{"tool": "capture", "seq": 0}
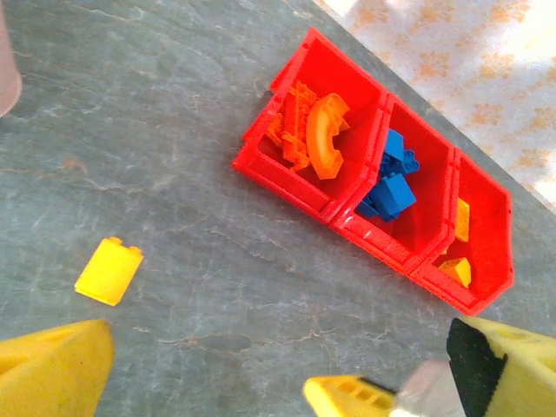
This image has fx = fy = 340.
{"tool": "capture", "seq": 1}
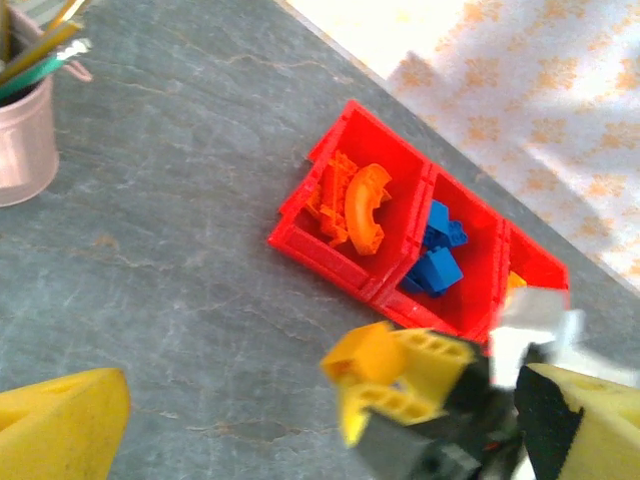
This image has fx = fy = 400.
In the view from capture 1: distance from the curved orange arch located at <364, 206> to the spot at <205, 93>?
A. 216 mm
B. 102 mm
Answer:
A
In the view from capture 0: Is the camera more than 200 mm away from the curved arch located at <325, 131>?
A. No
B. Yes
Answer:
B
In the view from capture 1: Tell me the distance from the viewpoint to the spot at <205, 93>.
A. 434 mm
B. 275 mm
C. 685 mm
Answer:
A
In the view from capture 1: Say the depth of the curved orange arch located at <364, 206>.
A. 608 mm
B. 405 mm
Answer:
B
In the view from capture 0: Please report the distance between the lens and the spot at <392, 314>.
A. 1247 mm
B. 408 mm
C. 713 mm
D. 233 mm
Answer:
B
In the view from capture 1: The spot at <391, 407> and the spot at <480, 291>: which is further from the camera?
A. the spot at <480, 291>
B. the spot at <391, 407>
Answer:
A
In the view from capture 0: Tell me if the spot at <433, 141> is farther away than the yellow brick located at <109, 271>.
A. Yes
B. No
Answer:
A
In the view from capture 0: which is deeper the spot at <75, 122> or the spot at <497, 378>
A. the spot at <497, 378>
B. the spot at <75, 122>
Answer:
B
